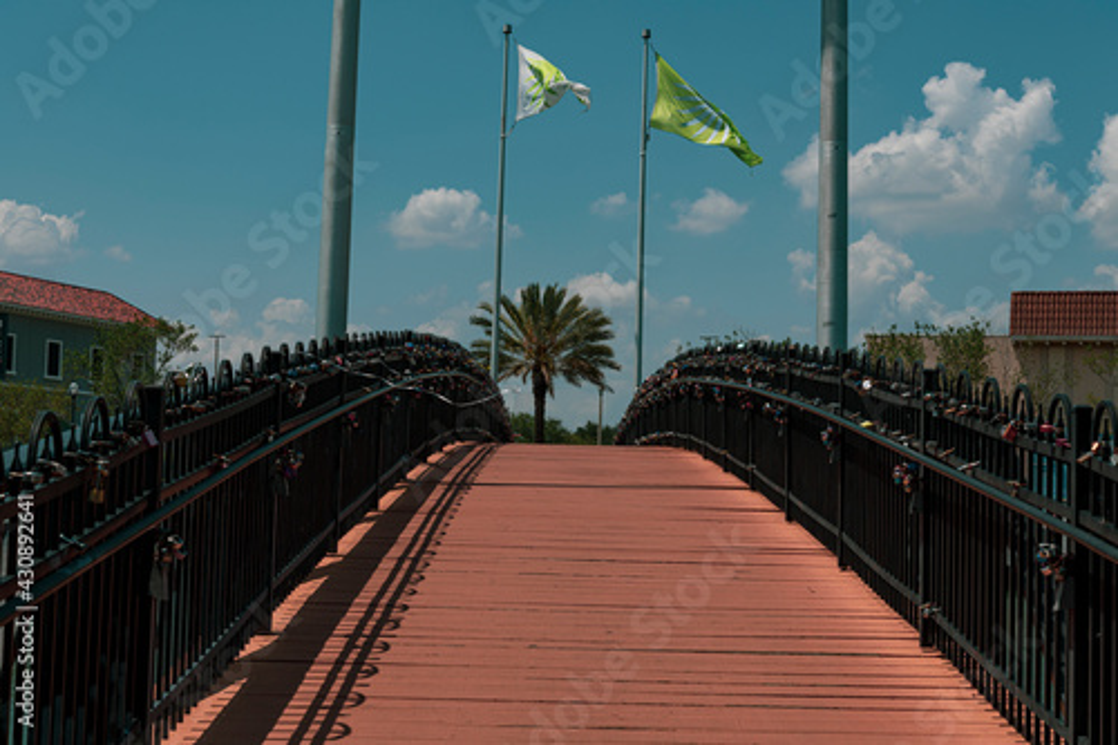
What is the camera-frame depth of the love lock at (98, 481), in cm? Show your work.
Opposite edges: (102, 457), (95, 504)
Real size parallel to the image plane ~ 17.4 cm
Size in the image = sqrt((102 - 95)**2 + (504 - 457)**2) = 48 px
Focal length ~ 1060 px
Distance from the camera = focal length * real size / size in the image = 1060 * 17.4 / 48 = 384.2 cm
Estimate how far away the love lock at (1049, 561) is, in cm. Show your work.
Opposite edges: (1054, 543), (1054, 580)
Real size parallel to the image plane ~ 16.3 cm
Size in the image = 580 - 543 = 37 px
Distance from the camera = focal length * real size / size in the image = 1060 * 16.3 / 37 = 467.0 cm
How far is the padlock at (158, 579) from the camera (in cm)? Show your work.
Opposite edges: (159, 562), (159, 601)
Real size parallel to the image plane ~ 16.4 cm
Size in the image = 601 - 562 = 39 px
Distance from the camera = focal length * real size / size in the image = 1060 * 16.4 / 39 = 445.7 cm
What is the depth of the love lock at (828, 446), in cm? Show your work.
Opposite edges: (828, 425), (828, 462)
Real size parallel to the image plane ~ 30.2 cm
Size in the image = 462 - 425 = 37 px
Distance from the camera = focal length * real size / size in the image = 1060 * 30.2 / 37 = 865.2 cm
